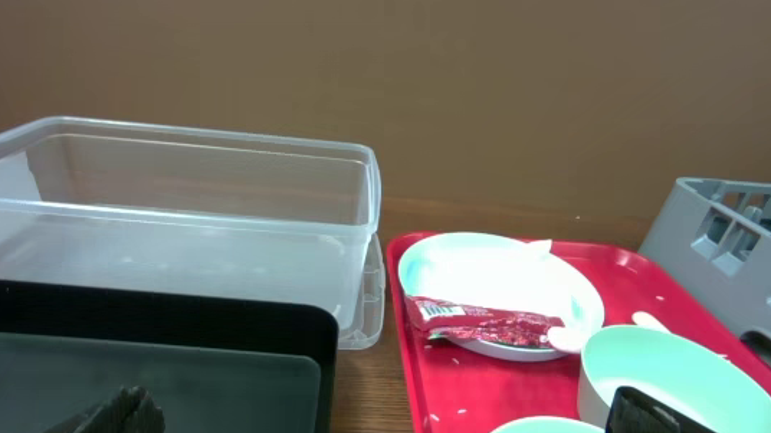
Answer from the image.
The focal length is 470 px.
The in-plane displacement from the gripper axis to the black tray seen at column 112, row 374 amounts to 7.1 inches to the left and 5.5 inches down.
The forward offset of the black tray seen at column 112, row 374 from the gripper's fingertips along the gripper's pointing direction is 6.6 inches.
